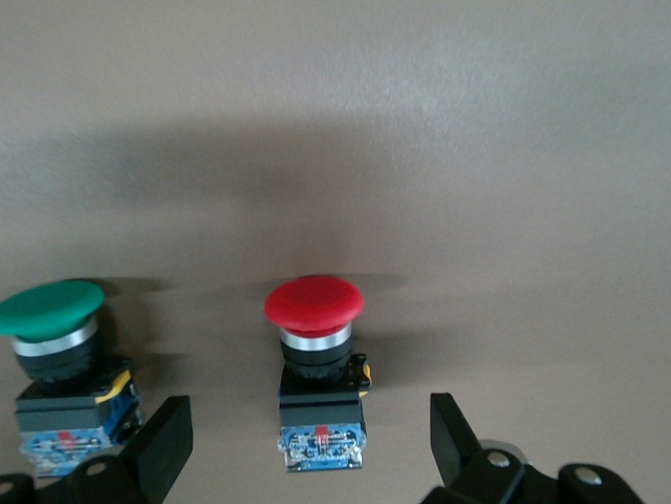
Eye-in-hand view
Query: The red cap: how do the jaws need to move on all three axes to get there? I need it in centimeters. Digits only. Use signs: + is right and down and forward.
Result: +0.1, -3.9, +0.0
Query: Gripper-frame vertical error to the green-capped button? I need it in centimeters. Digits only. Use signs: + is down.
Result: -3.7
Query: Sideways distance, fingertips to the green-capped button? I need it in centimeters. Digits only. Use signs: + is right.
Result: -10.3
